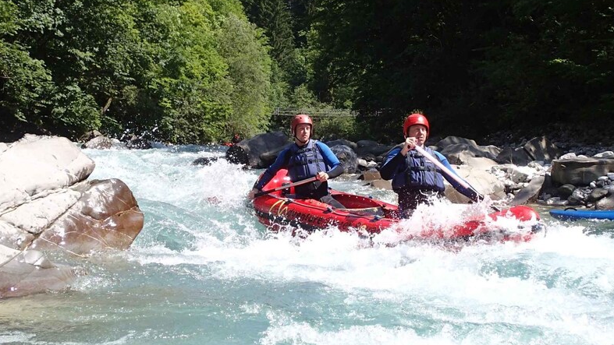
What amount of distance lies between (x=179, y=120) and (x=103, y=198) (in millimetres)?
19197

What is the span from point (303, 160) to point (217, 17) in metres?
27.9

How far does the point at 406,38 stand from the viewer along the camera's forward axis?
20505mm

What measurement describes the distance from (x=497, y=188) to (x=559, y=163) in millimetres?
1018

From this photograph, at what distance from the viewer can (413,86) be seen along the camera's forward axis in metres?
18.9

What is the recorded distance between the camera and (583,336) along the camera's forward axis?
3910mm

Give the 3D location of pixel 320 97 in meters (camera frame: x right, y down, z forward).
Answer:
(0.98, -5.50, 49.14)

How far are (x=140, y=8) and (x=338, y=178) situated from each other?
10778mm

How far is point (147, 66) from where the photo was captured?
2042 cm

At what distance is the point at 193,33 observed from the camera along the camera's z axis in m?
25.6

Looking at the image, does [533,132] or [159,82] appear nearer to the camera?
[533,132]

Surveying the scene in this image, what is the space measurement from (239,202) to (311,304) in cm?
475

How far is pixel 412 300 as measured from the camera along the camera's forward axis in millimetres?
4712

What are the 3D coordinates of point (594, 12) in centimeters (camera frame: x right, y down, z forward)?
(617, -344, 1419)

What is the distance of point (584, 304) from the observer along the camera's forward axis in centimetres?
453

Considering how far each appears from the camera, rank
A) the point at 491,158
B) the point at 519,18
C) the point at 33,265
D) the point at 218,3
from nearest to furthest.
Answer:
the point at 33,265
the point at 491,158
the point at 519,18
the point at 218,3

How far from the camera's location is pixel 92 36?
18.3 meters

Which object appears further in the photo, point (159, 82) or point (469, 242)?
point (159, 82)

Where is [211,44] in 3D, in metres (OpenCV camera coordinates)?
(-4.13, -5.51, 28.87)

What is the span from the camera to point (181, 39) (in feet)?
74.3

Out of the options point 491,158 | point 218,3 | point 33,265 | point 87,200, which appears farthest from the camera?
point 218,3

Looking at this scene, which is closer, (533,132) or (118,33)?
(533,132)

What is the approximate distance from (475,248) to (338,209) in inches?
65.5
